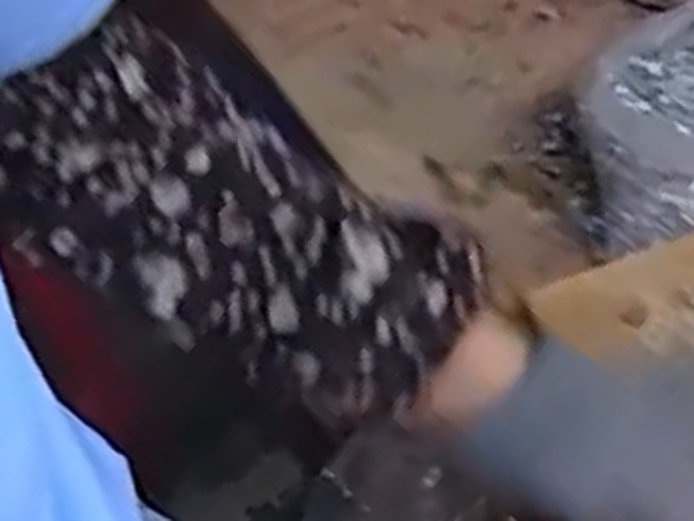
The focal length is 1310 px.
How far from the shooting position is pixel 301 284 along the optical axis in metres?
0.441

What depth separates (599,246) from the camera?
77.4 centimetres

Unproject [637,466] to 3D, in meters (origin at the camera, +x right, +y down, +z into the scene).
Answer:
(0.102, 0.073, 0.449)

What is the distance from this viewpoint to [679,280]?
2.499ft

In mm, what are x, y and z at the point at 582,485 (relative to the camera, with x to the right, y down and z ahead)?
(82, 79, 448)

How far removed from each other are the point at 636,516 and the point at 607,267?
339mm

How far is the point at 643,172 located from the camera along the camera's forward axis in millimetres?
756

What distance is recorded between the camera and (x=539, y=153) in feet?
2.756

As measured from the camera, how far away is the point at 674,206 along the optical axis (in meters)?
0.746

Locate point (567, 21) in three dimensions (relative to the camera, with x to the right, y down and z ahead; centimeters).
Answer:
(15.9, -17.3, 93.4)

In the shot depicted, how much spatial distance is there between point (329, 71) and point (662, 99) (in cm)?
24.2

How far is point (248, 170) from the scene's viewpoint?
44.4 centimetres

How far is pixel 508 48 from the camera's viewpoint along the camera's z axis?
0.937 meters

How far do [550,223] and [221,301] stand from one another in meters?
0.393

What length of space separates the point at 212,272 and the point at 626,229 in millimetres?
379

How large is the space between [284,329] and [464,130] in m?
0.459

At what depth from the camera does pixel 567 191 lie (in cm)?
81.3
